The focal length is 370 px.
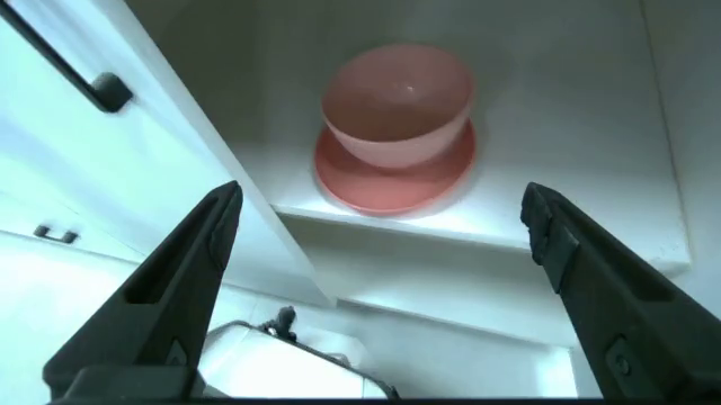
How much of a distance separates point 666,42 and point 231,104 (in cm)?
47.8

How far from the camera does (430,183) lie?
34.0 centimetres

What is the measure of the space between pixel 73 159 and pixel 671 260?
0.526 m

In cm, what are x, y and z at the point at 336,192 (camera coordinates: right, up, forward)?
(-2.3, 1.3, 36.4)

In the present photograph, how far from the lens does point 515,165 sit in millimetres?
345

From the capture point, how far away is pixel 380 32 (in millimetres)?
474

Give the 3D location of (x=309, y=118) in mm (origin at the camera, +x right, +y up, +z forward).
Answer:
(-60, 103, 434)

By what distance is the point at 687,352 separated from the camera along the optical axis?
0.210 feet

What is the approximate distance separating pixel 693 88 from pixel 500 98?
0.500 feet

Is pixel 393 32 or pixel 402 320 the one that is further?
pixel 402 320

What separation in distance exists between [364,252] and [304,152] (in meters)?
0.266

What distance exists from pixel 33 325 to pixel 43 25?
0.987m

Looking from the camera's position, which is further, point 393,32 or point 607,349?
point 393,32

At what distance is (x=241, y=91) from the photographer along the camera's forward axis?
48.4cm

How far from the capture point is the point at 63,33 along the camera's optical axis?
207 millimetres

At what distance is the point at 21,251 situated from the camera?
1.000 metres

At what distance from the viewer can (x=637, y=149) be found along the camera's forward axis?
0.324 metres

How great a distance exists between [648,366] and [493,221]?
26.6 cm

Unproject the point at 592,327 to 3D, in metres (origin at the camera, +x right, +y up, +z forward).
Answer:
(0.056, -0.029, 0.088)

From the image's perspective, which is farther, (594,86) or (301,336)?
(301,336)

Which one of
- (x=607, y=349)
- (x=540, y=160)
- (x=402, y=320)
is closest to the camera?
(x=607, y=349)

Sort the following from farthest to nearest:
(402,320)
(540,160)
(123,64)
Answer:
(402,320) → (540,160) → (123,64)

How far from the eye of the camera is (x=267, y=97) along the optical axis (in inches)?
18.37
